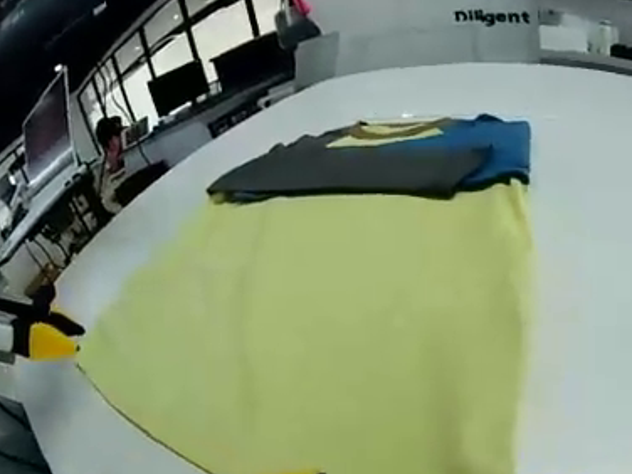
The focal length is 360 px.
- Could you check which is nearer to the camera, pixel (431, 441) or pixel (574, 289)?
- pixel (431, 441)
- Compute the depth of pixel (405, 377) in camera coordinates.
- approx. 143 millimeters
- How far away does pixel (222, 303) sit from the point where this was shot?
- approx. 241 millimeters
- ok so pixel (337, 321) and pixel (308, 466), which one is further away from the camera in this shot
- pixel (337, 321)
- How far does pixel (397, 441) lie from the point of view of this shot?
- approx. 119 millimeters
- how far is it pixel (431, 441) to pixel (574, 289)
- approx. 111 millimeters
